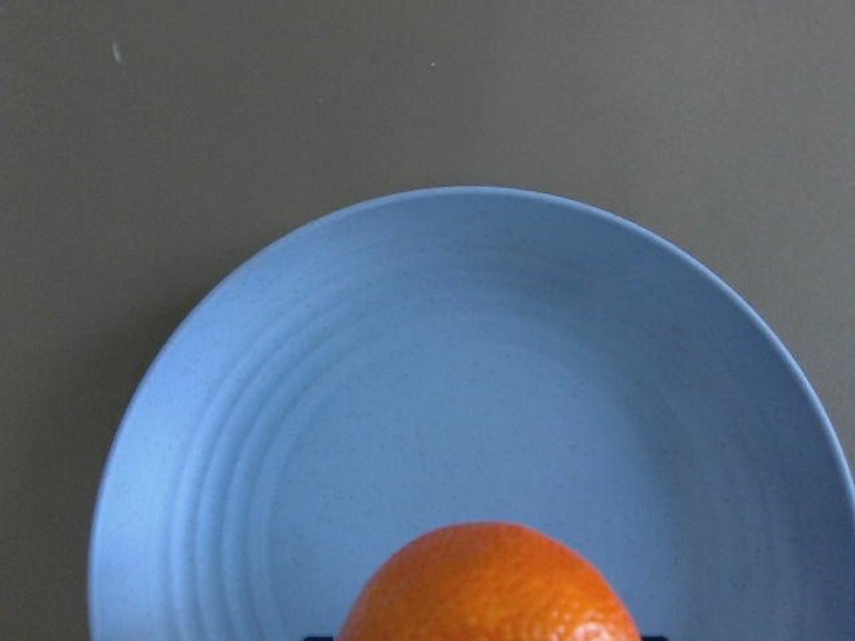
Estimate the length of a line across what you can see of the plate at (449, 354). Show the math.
Actual span ≈ 21.6 cm
Edges: (127, 413), (823, 413)
Span in pixels = 823 - 127 = 696 px
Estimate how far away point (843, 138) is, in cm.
22.8
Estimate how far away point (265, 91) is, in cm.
24.0
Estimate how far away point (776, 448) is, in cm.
19.6
